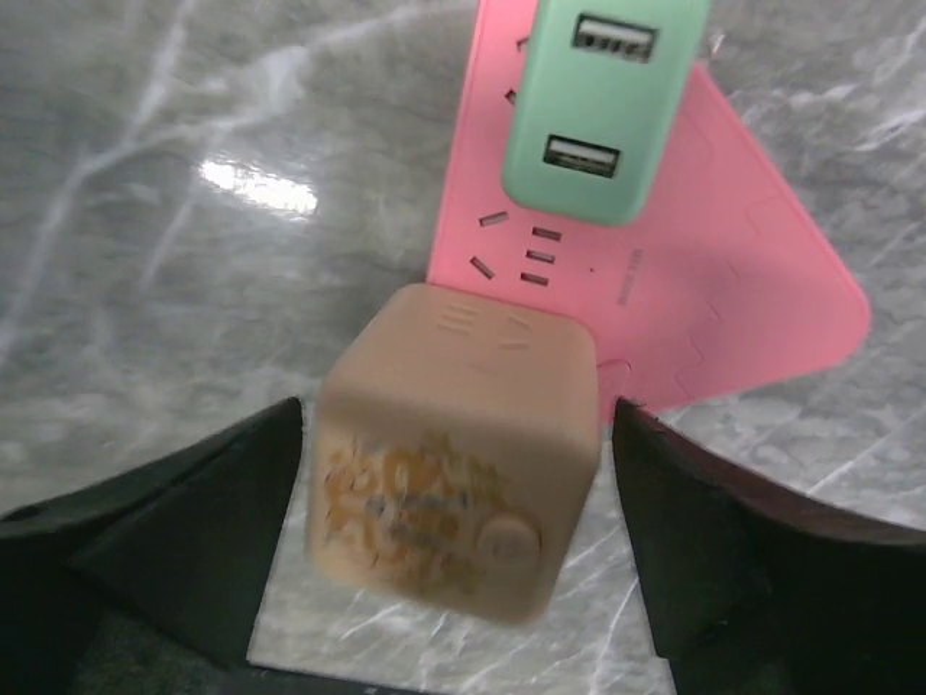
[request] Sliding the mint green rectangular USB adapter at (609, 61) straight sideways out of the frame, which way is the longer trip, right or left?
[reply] left
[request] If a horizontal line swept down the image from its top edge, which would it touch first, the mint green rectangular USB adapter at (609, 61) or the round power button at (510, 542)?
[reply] the mint green rectangular USB adapter
